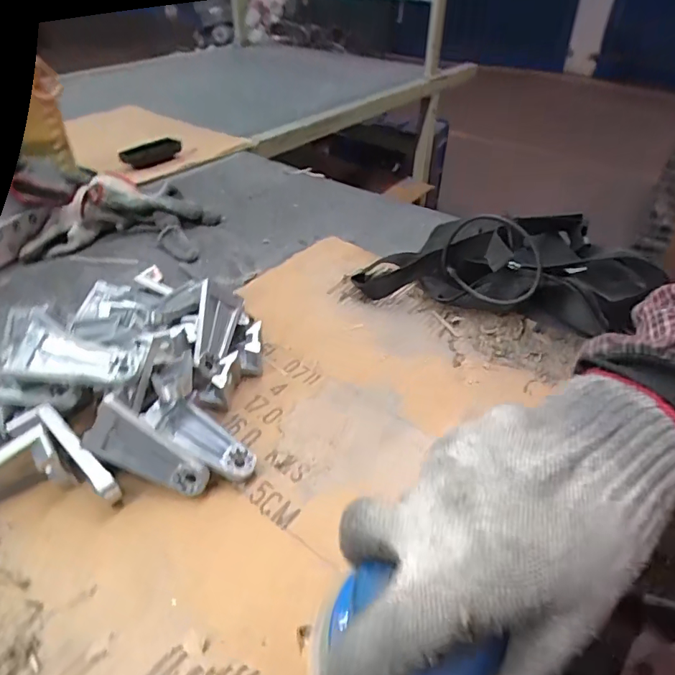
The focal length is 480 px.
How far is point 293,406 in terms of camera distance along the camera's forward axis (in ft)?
1.40

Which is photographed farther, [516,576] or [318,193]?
[318,193]

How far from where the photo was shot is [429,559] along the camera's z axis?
203 mm

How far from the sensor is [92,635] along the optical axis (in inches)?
11.29

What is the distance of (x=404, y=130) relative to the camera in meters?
1.74

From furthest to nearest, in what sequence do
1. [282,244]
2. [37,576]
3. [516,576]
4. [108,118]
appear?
[108,118] > [282,244] > [37,576] > [516,576]

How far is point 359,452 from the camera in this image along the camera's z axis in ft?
1.28

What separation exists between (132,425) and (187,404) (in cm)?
4.6

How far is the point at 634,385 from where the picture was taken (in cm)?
22.6

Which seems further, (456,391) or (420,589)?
(456,391)

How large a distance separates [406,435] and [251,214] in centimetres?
45.4

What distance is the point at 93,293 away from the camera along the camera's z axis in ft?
1.71

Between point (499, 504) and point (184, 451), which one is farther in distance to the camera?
point (184, 451)

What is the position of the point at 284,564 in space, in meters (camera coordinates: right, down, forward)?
(-0.035, 0.152, 0.321)

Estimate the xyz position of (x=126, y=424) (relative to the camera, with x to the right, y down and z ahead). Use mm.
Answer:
(-151, 62, 344)

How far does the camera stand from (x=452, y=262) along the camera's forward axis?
539 mm

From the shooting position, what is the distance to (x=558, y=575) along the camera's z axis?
0.19 meters

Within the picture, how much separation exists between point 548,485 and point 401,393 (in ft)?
0.81

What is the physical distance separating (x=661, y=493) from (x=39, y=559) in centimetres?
36.7

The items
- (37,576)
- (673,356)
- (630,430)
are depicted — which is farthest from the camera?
(37,576)

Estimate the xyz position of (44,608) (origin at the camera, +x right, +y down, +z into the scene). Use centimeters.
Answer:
(-18.3, 16.9, 29.9)

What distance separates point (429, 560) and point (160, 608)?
0.19 metres

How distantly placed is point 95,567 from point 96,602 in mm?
23
